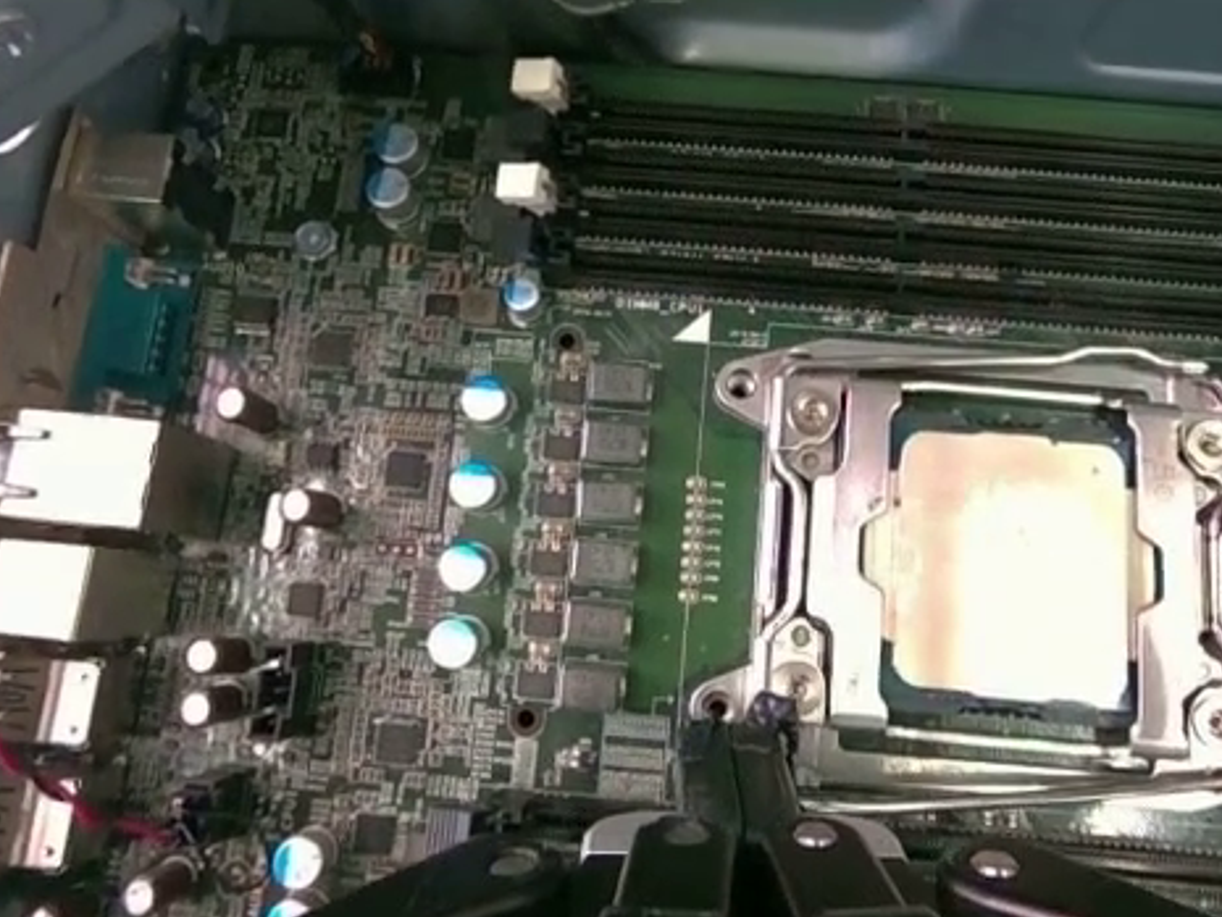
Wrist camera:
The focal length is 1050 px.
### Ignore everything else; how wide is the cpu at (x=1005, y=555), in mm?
45 millimeters.

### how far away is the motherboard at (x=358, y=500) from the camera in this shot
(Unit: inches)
7.4 inches.

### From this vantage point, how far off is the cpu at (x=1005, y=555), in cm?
17.5 centimeters.

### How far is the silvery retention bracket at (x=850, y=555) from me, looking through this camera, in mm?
177 millimeters.

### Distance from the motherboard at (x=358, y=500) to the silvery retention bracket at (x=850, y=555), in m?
0.087 meters.

